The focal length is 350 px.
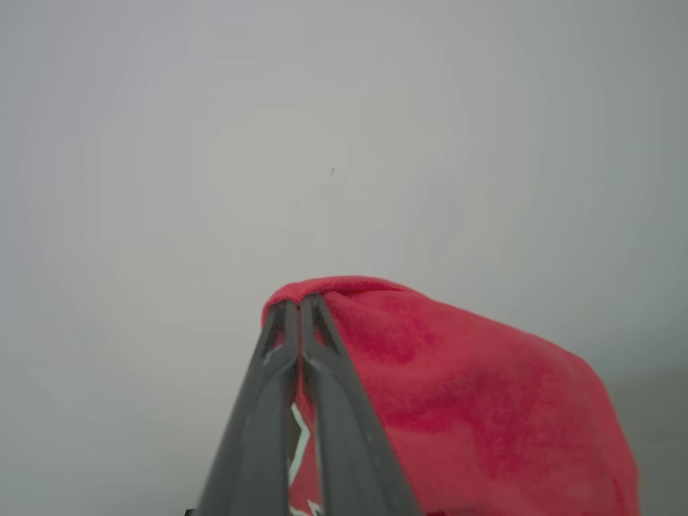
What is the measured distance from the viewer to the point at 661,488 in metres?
0.358

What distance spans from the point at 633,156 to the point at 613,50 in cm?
12.9

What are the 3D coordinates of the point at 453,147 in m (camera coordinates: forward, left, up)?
(0.453, -0.134, 0.137)

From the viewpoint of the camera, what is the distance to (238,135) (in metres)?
0.436

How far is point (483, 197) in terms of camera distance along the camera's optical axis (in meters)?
0.477

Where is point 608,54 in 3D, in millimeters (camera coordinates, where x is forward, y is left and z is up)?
(421, -302, 233)

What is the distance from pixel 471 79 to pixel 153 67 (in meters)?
0.387

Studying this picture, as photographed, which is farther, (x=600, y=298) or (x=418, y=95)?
(x=600, y=298)

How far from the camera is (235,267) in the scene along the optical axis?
0.498 meters

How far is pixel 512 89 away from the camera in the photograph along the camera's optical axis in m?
0.432

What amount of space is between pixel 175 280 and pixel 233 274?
0.294 ft

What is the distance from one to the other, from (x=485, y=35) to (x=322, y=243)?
314 mm

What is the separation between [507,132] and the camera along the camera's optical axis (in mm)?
449

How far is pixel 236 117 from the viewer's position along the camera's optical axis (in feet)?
1.409

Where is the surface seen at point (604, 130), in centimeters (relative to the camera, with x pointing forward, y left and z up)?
(45.0, -31.2, 15.4)

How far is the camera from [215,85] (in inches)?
16.41

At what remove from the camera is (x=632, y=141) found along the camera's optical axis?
45.6cm

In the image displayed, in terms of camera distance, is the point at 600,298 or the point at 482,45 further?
the point at 600,298

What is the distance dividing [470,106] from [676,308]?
1.391ft

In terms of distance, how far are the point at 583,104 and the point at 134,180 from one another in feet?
1.873

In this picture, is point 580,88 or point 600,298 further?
point 600,298
